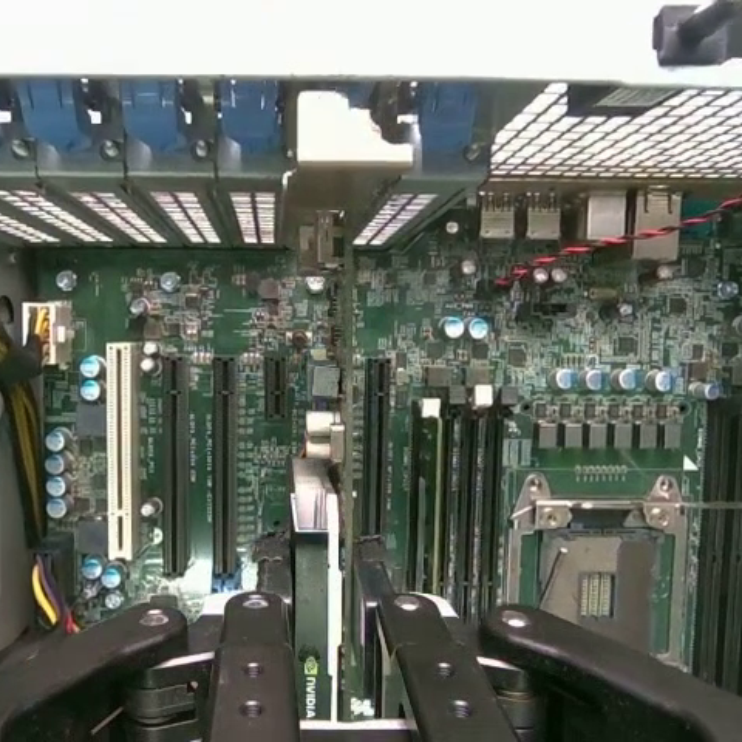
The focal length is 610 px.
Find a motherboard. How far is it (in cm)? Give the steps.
Location: (510, 428)
Endpoints: (47, 427), (708, 438)
Apparent size = sqrt((708 - 47)^2 + (438 - 427)^2) = 661 px
True size ≈ 27.5 cm
Distance from the camera = focal length * true size / apparent size = 610 * 27.5 / 661 = 25.4 cm
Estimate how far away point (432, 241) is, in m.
0.245
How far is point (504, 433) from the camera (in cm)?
25.0
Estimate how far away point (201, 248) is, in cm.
24.5
